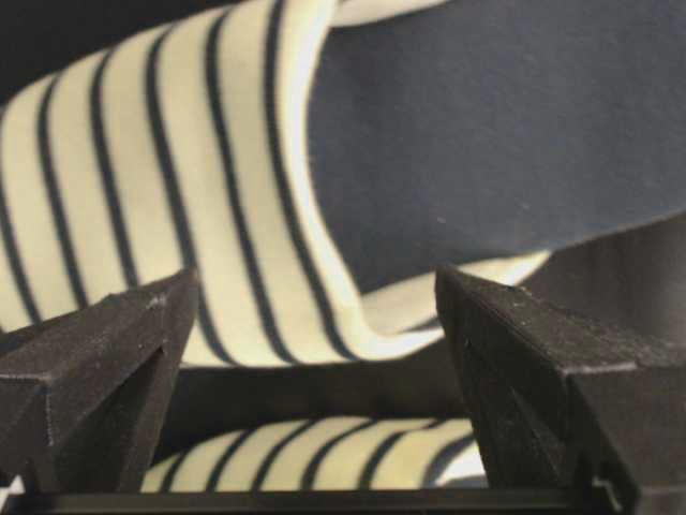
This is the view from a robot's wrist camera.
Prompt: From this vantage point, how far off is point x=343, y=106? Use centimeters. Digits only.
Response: 21.7

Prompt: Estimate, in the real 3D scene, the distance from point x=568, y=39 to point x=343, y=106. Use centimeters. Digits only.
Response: 7.1

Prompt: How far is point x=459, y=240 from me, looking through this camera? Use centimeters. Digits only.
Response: 22.2

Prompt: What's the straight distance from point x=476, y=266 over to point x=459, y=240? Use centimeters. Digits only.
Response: 1.0

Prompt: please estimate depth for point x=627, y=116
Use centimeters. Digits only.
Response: 20.9

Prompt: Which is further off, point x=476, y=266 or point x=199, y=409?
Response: point x=199, y=409

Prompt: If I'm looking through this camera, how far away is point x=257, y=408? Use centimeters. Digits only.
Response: 26.9

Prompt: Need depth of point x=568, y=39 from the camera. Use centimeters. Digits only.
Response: 20.7

